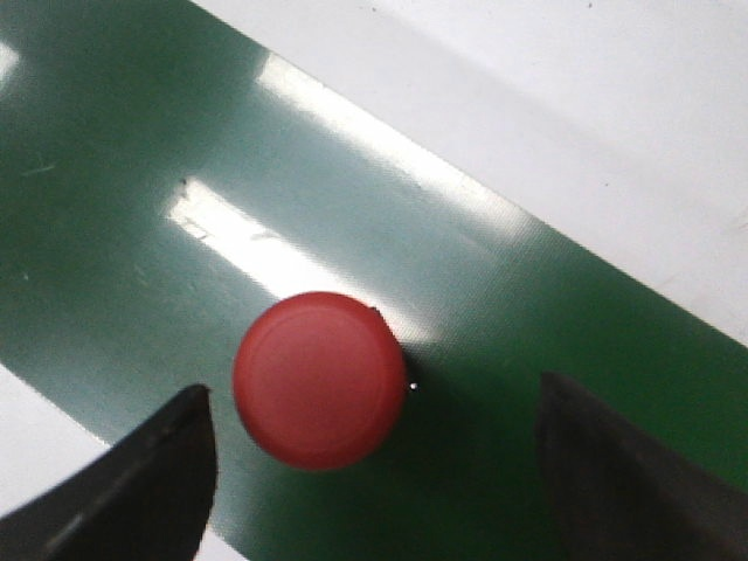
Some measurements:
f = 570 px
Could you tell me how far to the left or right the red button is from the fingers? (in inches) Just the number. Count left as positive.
0.5
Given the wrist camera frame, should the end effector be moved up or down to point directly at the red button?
up
